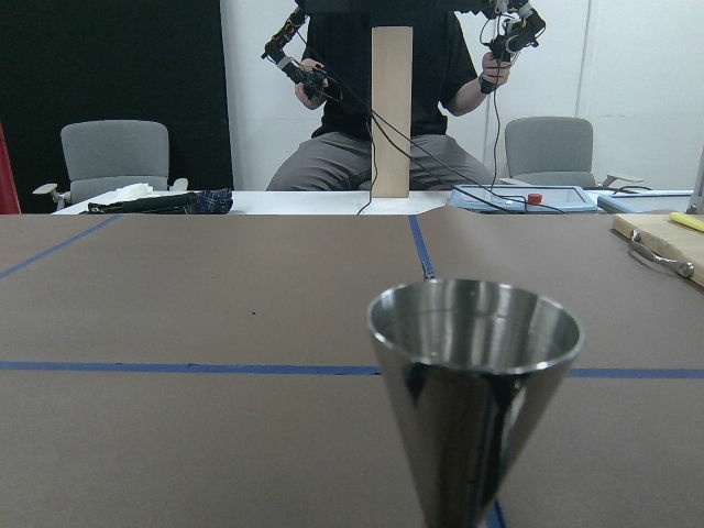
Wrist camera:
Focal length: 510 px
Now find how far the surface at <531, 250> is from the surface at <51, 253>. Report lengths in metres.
0.52 m

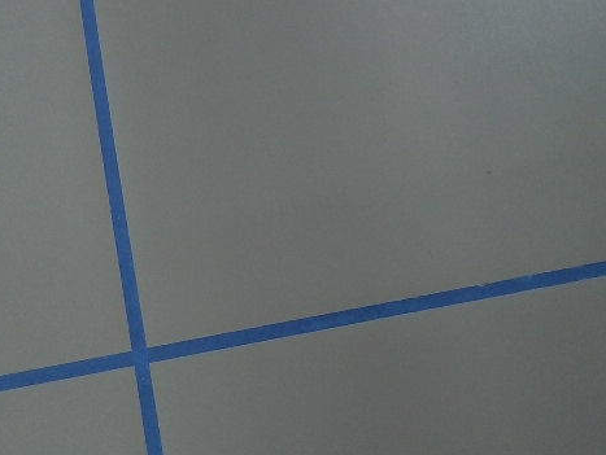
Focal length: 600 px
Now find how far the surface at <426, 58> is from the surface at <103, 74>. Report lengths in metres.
0.23 m

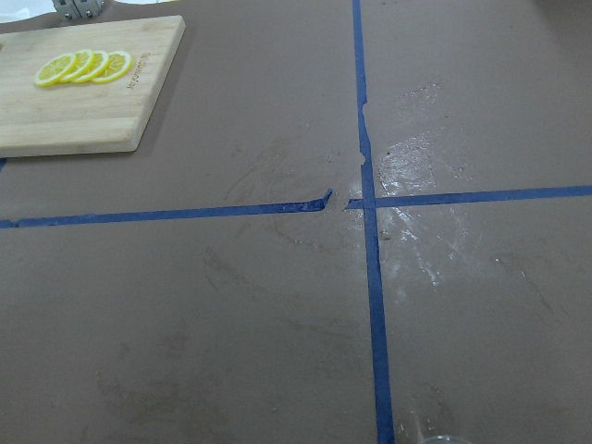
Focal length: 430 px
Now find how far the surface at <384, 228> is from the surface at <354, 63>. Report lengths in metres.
0.23 m

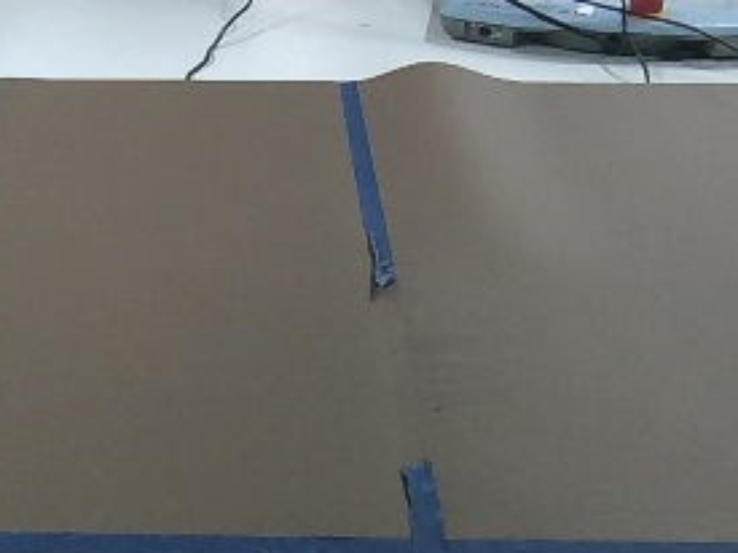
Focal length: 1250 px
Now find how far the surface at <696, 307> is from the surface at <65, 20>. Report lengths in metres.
0.81 m

